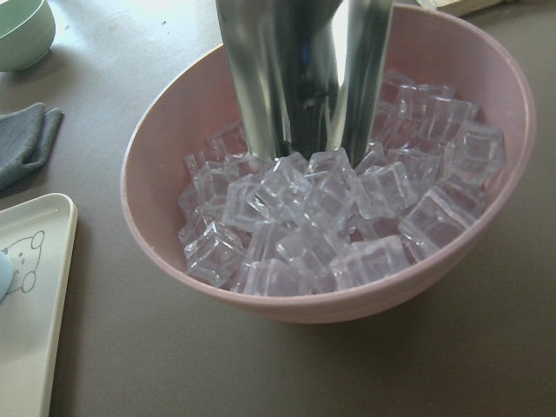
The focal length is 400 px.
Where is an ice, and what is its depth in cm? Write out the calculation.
Pixel: (473, 155)
Edges: (446, 146), (504, 161)
Size in the image = √((504 - 446)² + (161 - 146)²) = 60 px
Real size ≈ 2.8 cm
Distance = focal length × real size / size in the image = 400 × 2.8 / 60 = 18.7 cm
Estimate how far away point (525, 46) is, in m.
0.33
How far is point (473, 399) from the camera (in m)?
0.20
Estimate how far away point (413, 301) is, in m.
0.23
